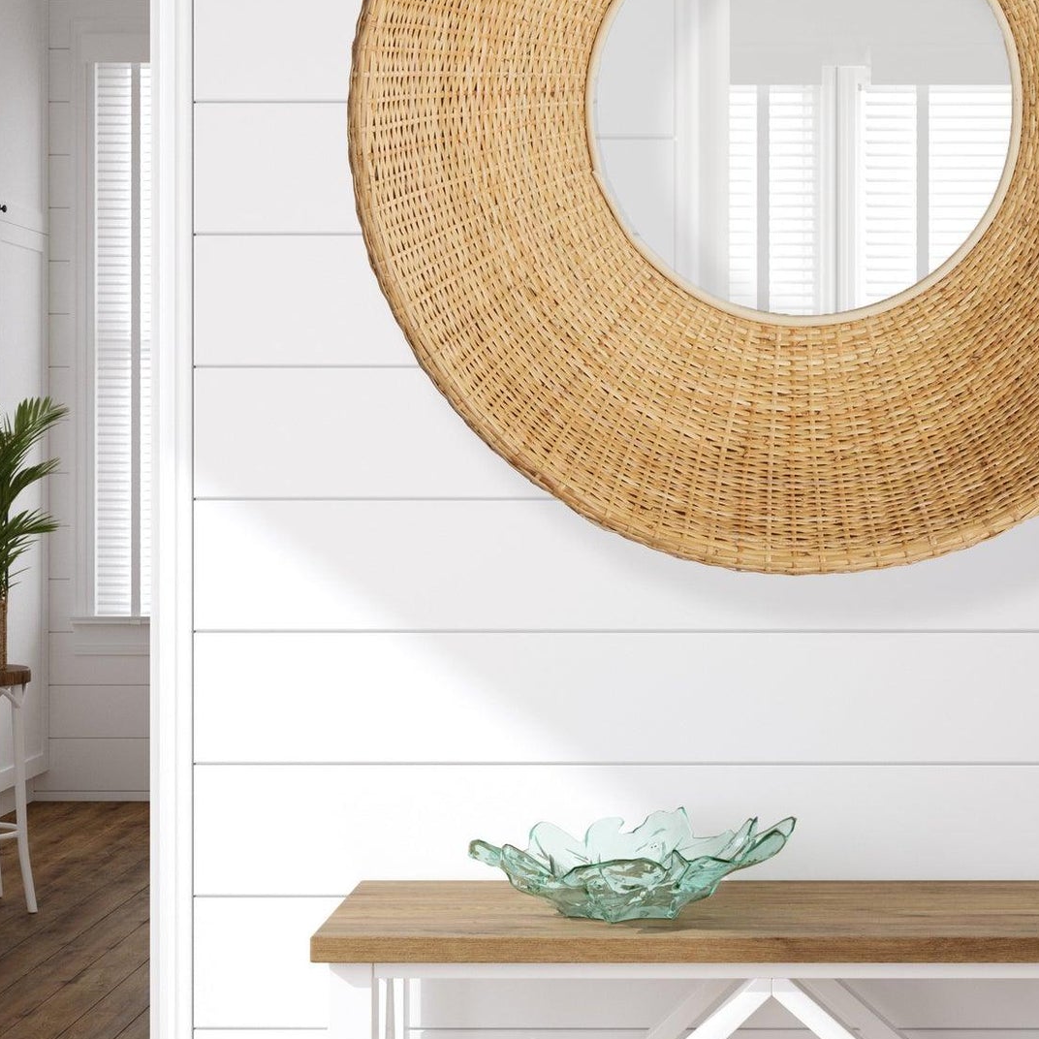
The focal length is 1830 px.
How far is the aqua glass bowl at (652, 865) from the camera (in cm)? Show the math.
Edges: (470, 855), (796, 823)
Real span ~ 36.8 cm
Span in pixels = sqrt((796 - 470)**2 + (855 - 823)**2) = 328 px
Depth = focal length * real span / span in pixels = 1830 * 36.8 / 328 = 205.3 cm
